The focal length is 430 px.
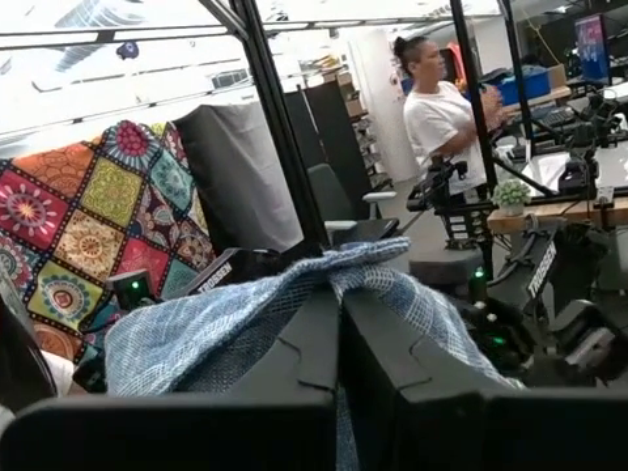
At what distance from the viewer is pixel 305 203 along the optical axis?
773mm

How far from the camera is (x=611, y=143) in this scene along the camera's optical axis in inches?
90.73

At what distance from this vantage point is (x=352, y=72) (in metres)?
5.13

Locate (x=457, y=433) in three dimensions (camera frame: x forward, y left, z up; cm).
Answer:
(4.4, -1.5, -2.0)

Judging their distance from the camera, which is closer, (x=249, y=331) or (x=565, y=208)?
(x=249, y=331)

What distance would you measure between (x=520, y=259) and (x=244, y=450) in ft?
2.05

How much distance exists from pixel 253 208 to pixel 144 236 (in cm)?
89.4

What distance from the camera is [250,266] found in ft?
3.02

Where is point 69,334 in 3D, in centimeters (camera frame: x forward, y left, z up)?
(194.3, 116.2, -47.0)

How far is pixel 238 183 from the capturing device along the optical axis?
10.316 feet

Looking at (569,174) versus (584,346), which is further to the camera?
(569,174)

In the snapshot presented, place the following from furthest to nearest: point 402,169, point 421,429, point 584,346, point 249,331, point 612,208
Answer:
point 402,169 > point 612,208 > point 584,346 > point 249,331 > point 421,429

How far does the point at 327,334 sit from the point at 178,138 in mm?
3089

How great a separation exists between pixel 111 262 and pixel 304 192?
184.5 centimetres

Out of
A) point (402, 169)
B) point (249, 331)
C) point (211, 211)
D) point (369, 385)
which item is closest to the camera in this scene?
point (369, 385)

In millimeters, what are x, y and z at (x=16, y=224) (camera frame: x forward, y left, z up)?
(1820, 1336, 50)

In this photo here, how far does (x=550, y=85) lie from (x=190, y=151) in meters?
3.17

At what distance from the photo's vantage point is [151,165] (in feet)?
8.66

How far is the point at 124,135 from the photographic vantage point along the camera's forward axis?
97.95 inches

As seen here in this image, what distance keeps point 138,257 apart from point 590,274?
2284 mm

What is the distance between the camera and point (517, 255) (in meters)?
0.60

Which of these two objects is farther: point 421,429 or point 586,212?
point 586,212

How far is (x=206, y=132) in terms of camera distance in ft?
10.27
